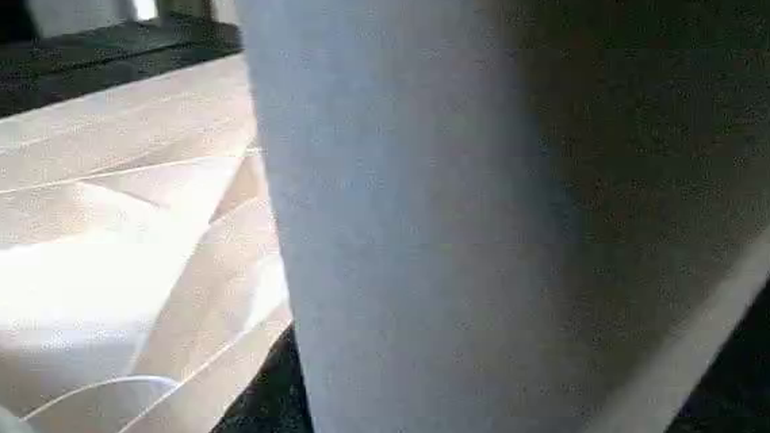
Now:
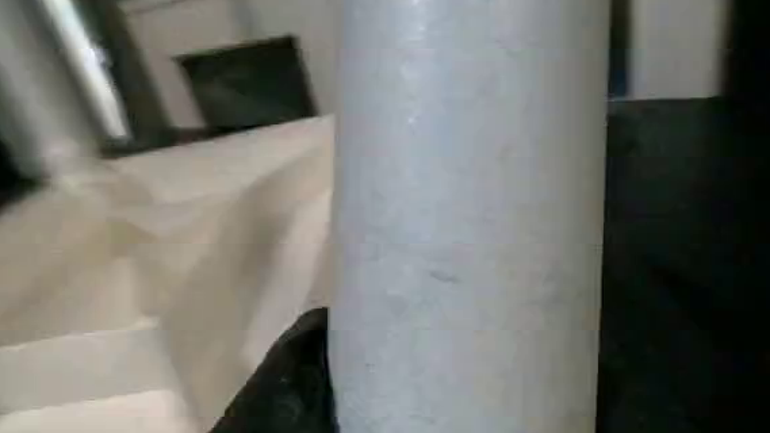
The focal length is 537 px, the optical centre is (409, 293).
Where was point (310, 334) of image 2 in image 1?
on the gripper
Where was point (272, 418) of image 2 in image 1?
on the gripper
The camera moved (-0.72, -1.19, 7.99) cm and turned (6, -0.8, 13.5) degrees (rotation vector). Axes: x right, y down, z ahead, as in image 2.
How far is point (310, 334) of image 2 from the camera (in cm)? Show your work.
Match in image 1: it moves with the camera, so can't triangulate
Estimated depth ~ 8.8 cm
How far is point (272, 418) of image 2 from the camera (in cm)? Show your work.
Match in image 1: it moves with the camera, so can't triangulate
Estimated depth ~ 7.2 cm
